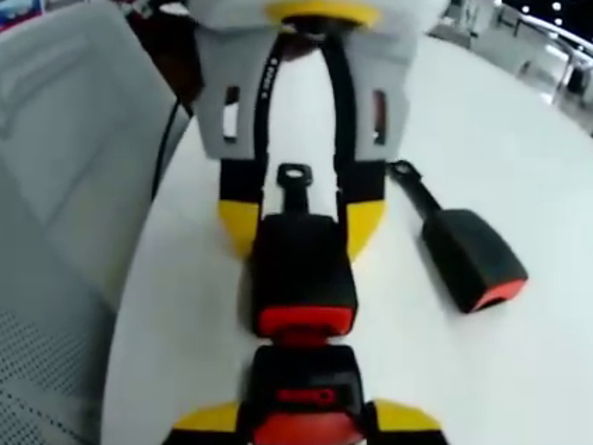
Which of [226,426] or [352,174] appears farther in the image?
[352,174]

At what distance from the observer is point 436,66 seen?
0.652 metres

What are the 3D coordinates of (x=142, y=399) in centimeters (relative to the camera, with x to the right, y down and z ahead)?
(-8.0, 8.7, 11.7)

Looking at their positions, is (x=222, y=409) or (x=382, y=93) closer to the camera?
(x=222, y=409)

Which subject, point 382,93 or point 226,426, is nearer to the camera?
point 226,426

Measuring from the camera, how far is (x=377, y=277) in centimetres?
17.7

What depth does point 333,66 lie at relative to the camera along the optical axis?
127 millimetres

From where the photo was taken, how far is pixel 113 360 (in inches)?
5.10

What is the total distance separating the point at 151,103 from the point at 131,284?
20.0cm

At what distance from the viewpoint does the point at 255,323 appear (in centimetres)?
13.5

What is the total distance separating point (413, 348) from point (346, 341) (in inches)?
1.54

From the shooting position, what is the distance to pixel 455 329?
0.499ft

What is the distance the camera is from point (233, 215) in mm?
150

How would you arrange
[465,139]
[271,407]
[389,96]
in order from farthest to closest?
1. [465,139]
2. [389,96]
3. [271,407]

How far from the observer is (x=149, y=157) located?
26.4cm

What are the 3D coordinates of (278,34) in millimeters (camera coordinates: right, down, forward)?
(-7, -79, 105)

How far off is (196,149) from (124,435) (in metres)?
0.247

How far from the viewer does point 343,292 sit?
13.4cm

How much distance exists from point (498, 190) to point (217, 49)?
289 millimetres

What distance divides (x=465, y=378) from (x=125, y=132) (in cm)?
31.7

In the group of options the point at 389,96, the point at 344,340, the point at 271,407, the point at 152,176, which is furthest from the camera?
the point at 152,176

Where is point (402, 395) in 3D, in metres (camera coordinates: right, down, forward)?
(0.055, 0.086, 0.125)

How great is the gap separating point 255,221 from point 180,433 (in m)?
0.107
